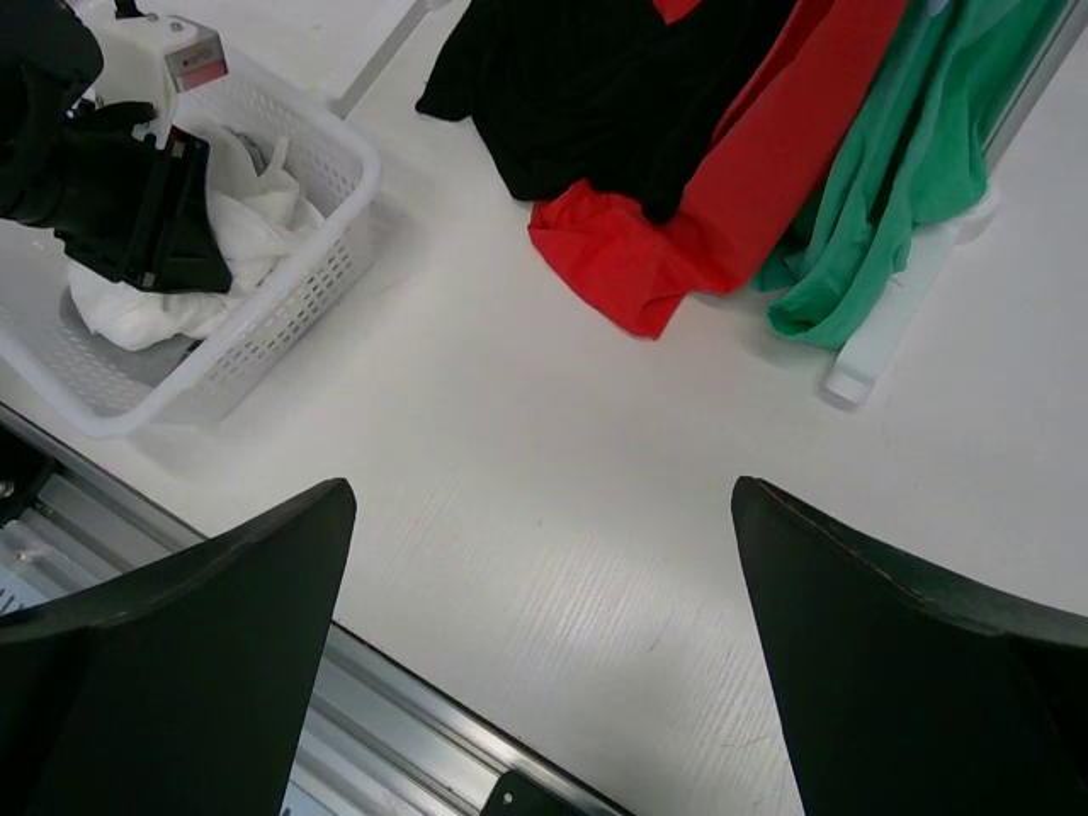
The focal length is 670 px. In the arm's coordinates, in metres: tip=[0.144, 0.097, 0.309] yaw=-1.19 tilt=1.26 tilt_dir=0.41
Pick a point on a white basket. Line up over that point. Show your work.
White basket: pixel (107, 390)
Where the gripper would land: (596, 616)
Offset right in the image ≈ -0.329 m
Offset up in the image ≈ 0.147 m
Image right, in the arm's axes = (cos(yaw), sin(yaw)) = (cos(-1.19), sin(-1.19)) = (0.372, -0.928)
Image up, in the arm's axes = (-sin(yaw), cos(yaw)) = (0.928, 0.372)
Move = offset right × image right + offset up × image up = -0.329 × (0.372, -0.928) + 0.147 × (0.928, 0.372) = (0.014, 0.360) m
New position = tip + move = (0.144, 0.097) + (0.014, 0.360) = (0.158, 0.457) m
Length of the move = √(0.014² + 0.360²) = 0.360 m
Lined up before moving (within 0.02 m)? 0.360 ≥ 0.02, so no
